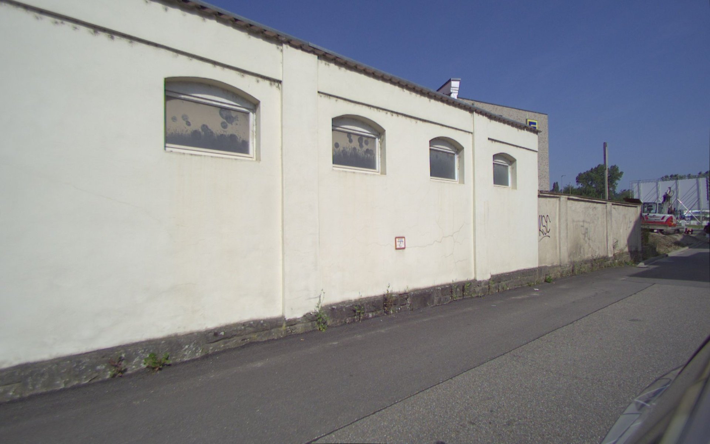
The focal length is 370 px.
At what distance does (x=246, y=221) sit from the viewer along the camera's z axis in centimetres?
467

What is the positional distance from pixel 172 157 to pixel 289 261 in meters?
1.90

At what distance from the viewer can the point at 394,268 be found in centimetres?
639

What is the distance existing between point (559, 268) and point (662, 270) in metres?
4.81

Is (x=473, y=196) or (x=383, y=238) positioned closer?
(x=383, y=238)

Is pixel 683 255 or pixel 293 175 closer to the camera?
pixel 293 175

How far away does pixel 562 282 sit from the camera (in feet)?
32.9

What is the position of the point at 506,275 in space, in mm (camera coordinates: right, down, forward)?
(3718, 1327, 8734)

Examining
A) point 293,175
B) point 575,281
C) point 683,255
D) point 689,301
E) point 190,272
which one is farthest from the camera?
point 683,255

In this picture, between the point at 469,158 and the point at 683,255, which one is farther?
the point at 683,255

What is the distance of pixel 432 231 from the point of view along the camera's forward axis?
707 centimetres

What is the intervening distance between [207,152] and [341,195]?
206 centimetres

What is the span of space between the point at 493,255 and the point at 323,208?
4889 millimetres

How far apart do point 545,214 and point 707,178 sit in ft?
130

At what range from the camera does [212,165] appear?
4412 millimetres

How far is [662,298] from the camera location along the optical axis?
762cm

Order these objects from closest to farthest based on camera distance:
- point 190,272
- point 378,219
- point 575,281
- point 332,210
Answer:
point 190,272, point 332,210, point 378,219, point 575,281

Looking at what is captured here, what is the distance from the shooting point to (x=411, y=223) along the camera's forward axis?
6722mm

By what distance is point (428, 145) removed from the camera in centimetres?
708

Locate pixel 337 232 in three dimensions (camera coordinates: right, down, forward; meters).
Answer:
(-0.19, 0.22, 5.63)

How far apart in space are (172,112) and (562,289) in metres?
8.93

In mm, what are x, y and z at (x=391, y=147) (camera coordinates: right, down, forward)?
(725, -1186, 6432)

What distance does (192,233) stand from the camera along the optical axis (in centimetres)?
425
